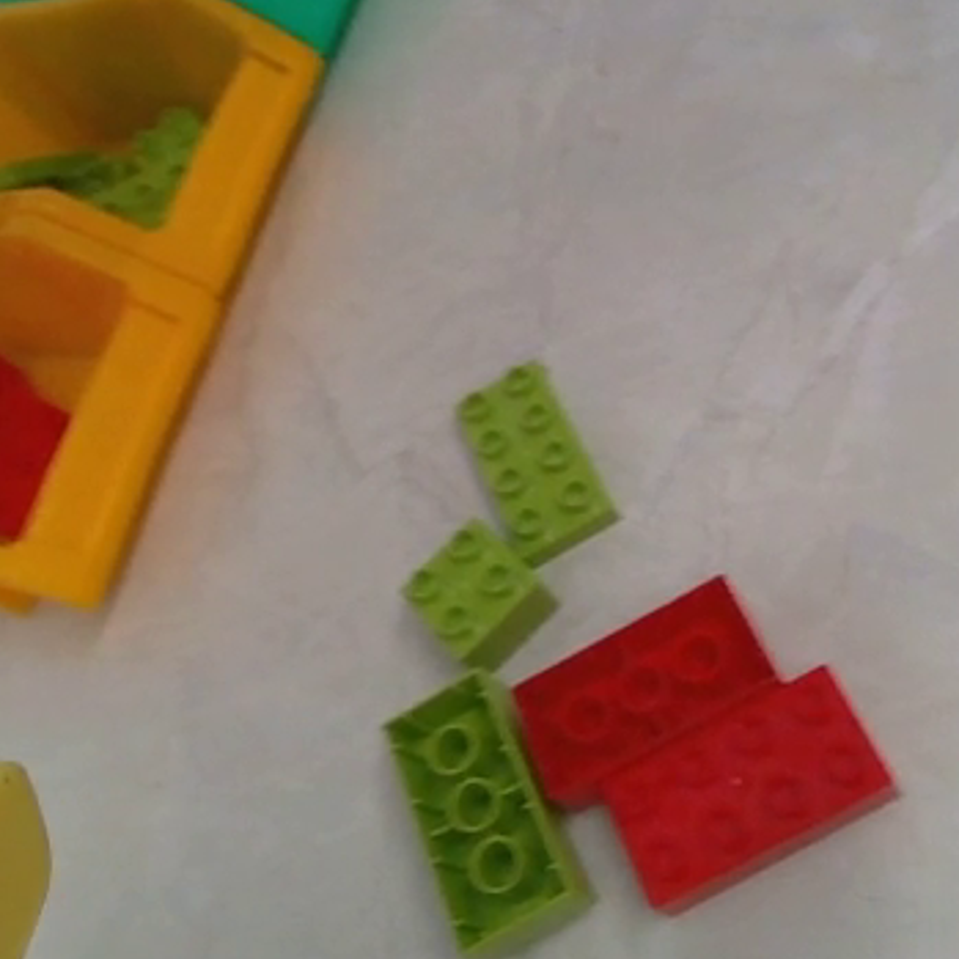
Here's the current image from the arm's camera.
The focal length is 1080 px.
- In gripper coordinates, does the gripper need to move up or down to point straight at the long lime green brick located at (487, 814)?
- down
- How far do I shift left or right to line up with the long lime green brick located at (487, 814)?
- left by 2.2 cm
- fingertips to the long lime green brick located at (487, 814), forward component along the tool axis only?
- approximately 13.4 cm
